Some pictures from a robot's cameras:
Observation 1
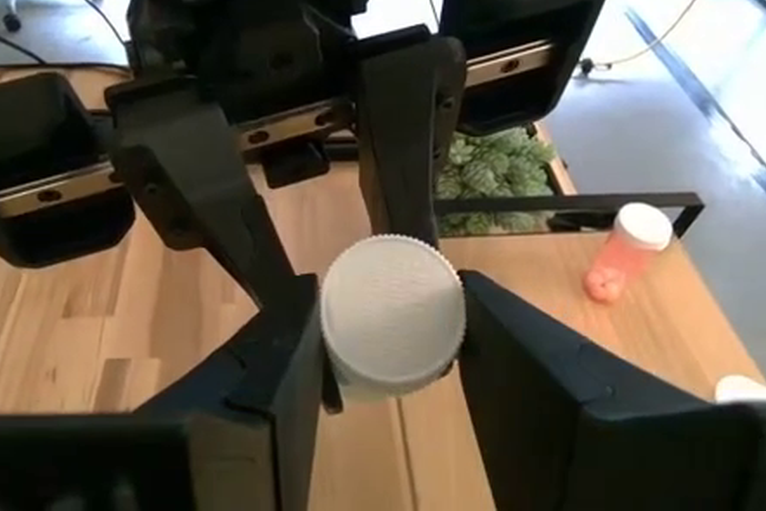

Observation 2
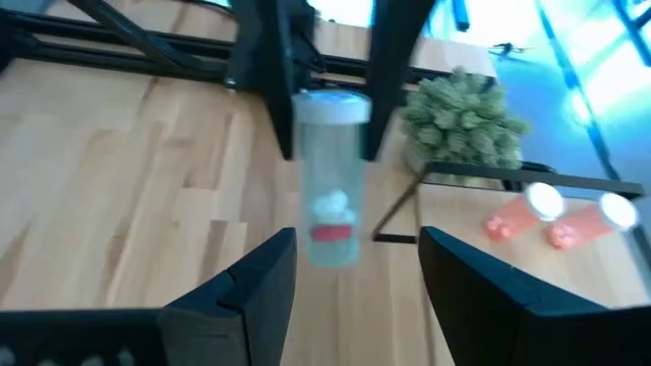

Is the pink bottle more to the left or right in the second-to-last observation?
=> right
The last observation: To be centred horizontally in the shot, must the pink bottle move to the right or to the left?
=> left
